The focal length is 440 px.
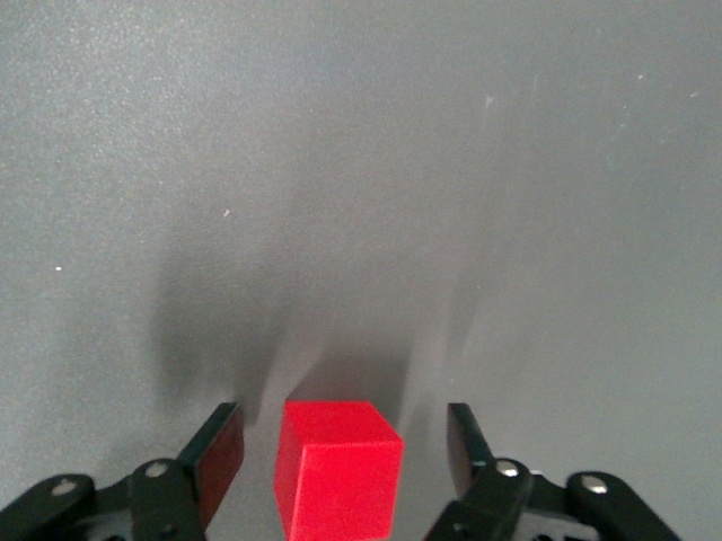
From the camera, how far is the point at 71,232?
5.12 inches

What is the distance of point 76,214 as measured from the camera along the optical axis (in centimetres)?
13.0

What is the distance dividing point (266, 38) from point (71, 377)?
12.5 centimetres

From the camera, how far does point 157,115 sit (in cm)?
13.5

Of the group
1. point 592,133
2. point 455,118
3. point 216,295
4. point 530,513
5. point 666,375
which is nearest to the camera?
point 530,513

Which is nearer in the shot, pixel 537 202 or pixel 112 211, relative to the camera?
pixel 112 211

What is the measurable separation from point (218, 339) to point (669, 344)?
220mm

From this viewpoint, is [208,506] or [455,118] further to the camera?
[455,118]

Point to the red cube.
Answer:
(337, 470)

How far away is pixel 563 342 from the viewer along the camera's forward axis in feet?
0.651

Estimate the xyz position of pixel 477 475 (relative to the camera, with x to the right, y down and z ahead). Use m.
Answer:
(0.029, 0.051, 0.109)

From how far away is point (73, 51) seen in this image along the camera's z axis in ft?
0.413

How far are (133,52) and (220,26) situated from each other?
0.091 ft

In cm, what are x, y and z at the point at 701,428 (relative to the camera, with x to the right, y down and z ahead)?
(18.4, 8.6, 23.6)

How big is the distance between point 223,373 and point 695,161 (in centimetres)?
24.1

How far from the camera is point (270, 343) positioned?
0.154 m

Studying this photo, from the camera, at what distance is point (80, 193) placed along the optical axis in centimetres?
13.0

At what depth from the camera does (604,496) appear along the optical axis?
9.5 centimetres
